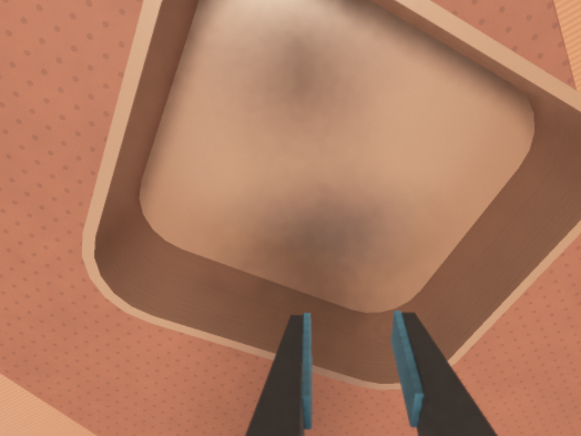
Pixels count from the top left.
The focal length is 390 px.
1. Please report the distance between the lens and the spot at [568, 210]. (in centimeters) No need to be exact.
Around 20 cm.
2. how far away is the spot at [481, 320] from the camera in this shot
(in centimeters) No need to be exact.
Around 23 cm.
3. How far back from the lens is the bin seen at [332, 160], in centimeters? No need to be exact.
Around 25 cm.
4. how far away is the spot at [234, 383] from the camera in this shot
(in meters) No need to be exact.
Around 0.37 m.
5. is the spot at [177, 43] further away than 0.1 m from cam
Yep.
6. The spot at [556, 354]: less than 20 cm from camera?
Nope.
